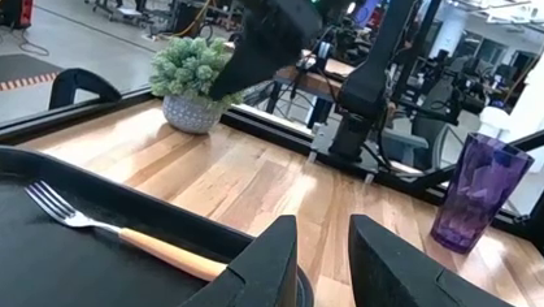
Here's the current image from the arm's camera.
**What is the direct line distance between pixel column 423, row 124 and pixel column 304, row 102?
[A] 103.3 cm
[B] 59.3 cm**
B

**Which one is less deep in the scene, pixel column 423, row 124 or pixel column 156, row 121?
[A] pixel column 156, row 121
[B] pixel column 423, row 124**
A

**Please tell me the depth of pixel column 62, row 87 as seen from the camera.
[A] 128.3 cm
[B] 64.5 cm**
B

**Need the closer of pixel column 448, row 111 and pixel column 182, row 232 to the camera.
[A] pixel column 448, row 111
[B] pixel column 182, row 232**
B

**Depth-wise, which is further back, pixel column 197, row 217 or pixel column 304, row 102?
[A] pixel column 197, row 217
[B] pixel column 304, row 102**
B

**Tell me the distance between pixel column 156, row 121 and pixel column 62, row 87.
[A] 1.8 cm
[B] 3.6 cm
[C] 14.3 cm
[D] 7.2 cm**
C

